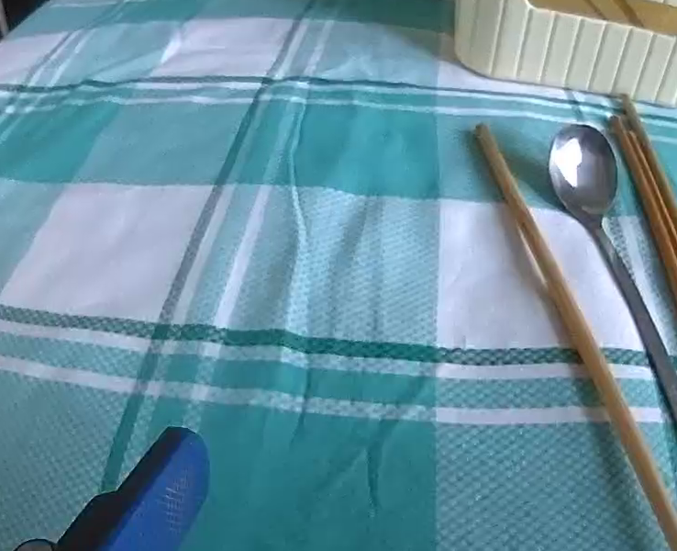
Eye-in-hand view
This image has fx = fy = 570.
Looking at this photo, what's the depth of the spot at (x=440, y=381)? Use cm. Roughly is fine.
I'd say 17 cm.

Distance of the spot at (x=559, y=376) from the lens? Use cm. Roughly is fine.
17 cm or so.

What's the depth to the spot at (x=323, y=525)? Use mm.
Around 144 mm.

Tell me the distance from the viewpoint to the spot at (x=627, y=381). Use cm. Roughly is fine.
The depth is 17 cm.

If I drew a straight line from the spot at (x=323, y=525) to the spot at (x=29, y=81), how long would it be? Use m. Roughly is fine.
They're about 0.34 m apart.

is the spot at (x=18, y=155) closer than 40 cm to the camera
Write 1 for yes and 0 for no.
1

